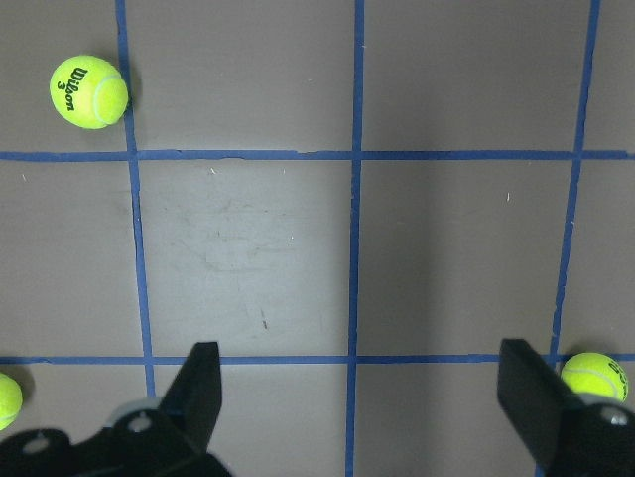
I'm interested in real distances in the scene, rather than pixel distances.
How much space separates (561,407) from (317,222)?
1.349ft

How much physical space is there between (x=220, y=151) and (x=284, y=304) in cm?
18.3

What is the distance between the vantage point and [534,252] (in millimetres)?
521

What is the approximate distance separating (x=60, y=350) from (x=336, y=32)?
469mm

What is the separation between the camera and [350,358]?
54.5 cm

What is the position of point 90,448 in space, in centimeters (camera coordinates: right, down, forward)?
(-5.0, 4.5, 9.9)

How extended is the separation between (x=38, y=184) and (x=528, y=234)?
1.758 ft

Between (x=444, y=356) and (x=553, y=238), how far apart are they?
182 mm

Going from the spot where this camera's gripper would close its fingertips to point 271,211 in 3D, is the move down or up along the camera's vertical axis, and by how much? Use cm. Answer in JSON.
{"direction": "up", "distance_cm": 6.6}

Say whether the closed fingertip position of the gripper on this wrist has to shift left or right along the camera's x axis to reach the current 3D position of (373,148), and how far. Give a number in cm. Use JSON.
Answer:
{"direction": "right", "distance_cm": 3.9}

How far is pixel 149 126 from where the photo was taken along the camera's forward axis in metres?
0.48

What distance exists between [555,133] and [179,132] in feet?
1.30

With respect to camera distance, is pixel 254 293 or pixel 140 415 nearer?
pixel 140 415

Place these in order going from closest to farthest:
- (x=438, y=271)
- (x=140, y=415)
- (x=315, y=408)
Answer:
(x=140, y=415)
(x=438, y=271)
(x=315, y=408)

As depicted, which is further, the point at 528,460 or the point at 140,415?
the point at 528,460

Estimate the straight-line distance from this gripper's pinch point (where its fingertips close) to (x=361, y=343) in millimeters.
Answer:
393

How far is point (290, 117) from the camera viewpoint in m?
0.48

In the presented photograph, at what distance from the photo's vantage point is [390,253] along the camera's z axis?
20.42 inches

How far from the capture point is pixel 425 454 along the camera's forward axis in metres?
0.57

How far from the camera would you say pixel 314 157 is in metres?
0.49

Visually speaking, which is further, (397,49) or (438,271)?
(438,271)

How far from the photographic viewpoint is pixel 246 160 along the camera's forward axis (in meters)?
0.49

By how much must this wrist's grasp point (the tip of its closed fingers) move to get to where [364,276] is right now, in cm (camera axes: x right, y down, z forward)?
(3.3, 0.6, 36.5)

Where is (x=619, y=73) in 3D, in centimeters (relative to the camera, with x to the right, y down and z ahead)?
(30.6, -17.0, 48.1)

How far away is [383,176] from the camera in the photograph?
0.50 m

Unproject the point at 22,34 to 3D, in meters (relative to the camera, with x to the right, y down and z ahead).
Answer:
(-0.304, -0.203, 0.462)

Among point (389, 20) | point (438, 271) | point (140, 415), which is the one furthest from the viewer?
point (438, 271)
